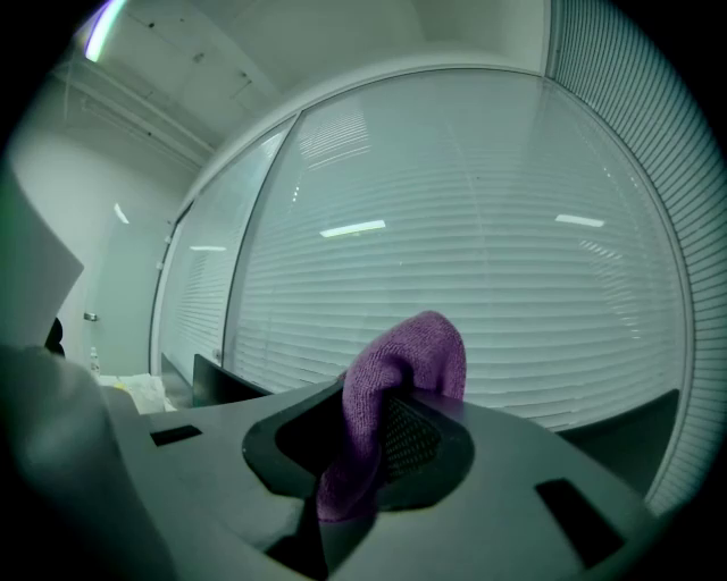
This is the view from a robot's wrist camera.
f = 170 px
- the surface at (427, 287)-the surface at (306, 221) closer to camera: The surface at (427, 287).
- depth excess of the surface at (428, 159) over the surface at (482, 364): 10.5 cm.
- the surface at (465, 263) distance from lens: 24.8 cm.
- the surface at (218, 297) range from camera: 47.0 cm.
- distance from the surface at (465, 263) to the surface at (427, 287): 7.2 cm.
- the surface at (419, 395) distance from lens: 7.6 cm.
